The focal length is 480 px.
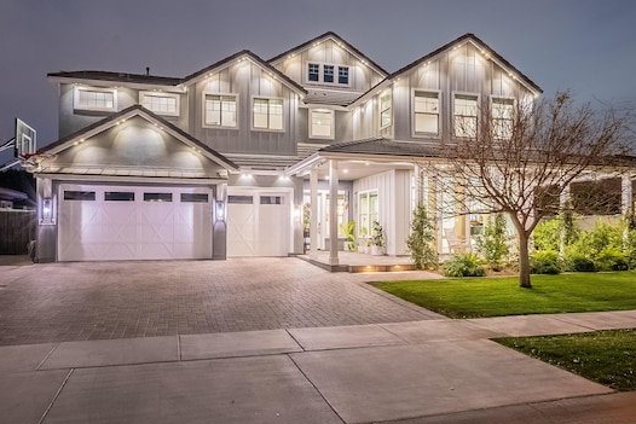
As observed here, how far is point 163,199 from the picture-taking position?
17.3 m

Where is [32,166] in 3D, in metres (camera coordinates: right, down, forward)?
(-9.57, -1.54, 15.78)

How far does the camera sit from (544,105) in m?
12.1

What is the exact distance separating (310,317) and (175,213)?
10706 mm

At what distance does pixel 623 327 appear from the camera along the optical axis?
759 cm

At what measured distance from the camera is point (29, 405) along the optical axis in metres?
4.29

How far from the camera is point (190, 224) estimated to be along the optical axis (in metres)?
17.6

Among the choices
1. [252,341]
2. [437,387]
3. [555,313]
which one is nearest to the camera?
[437,387]

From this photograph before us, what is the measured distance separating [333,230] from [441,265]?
3.60 metres

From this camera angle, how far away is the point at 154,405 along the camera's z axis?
4.34 meters

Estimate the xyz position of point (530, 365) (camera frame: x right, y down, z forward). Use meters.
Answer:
(2.51, 1.82, 5.66)

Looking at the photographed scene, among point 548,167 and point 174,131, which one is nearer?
point 548,167

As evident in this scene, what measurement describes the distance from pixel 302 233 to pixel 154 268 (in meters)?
6.39

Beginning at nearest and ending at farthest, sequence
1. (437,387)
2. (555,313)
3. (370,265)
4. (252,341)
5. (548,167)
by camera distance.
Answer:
(437,387) → (252,341) → (555,313) → (548,167) → (370,265)

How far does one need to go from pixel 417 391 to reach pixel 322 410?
3.51 ft

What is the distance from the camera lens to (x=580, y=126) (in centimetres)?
1139

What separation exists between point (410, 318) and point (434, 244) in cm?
747

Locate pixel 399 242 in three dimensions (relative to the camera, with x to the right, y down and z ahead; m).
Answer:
(2.94, 1.09, 17.16)

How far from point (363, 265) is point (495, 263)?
3915 millimetres

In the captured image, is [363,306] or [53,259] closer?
[363,306]

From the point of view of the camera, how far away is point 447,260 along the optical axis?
15133 millimetres

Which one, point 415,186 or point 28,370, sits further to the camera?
point 415,186

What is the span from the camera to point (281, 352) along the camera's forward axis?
6.07 metres
